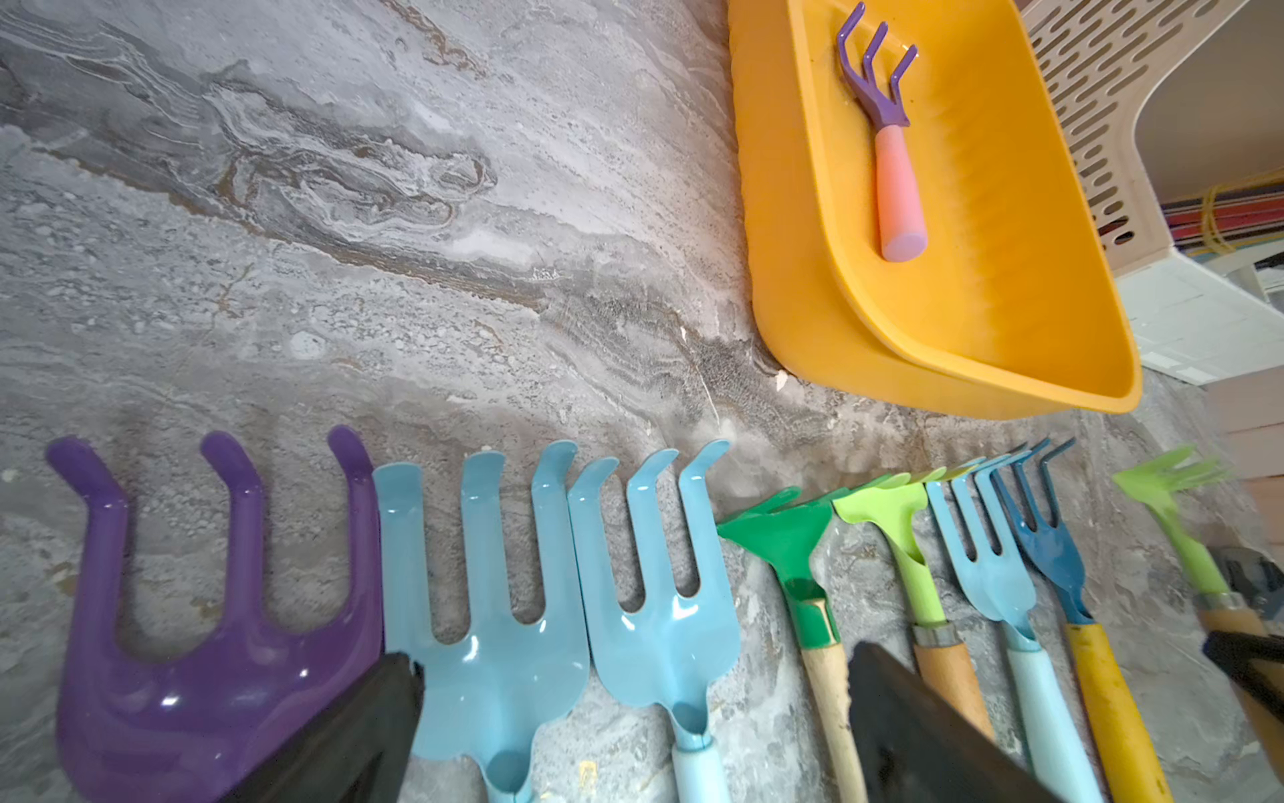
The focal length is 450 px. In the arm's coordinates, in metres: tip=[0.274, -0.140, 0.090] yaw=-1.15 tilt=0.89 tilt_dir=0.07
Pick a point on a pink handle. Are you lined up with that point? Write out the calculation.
Pink handle: at (903, 227)
Spot straight below the gripper: (550, 633)
Gap right in the picture ≈ 0.204 m
Gap up in the picture ≈ 0.212 m
Picture right, in the arm's axes = (cos(yaw), sin(yaw)) = (cos(-1.15), sin(-1.15)) = (0.408, -0.913)
Picture up, in the arm's axes = (-sin(yaw), cos(yaw)) = (0.913, 0.408)
Move = gap right × picture right + gap up × picture up = 0.204 × (0.408, -0.913) + 0.212 × (0.913, 0.408) = (0.277, -0.100) m
New position = tip + move = (0.274, -0.140) + (0.277, -0.100) = (0.551, -0.240) m
Distance to move = √(0.277² + (-0.100)²) = 0.294 m
Lined up (within 0.02 m)? 0.294 ≥ 0.02, so no
